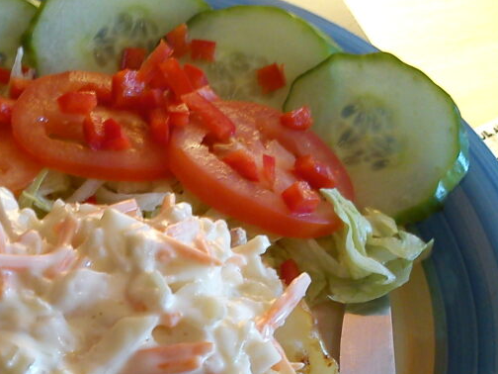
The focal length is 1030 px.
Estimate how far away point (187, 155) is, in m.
0.286
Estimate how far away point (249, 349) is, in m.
0.215
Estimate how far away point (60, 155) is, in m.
0.288
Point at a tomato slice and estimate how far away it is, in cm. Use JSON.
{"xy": [244, 190], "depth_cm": 28.3}
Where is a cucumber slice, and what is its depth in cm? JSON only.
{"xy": [386, 130], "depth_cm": 30.1}
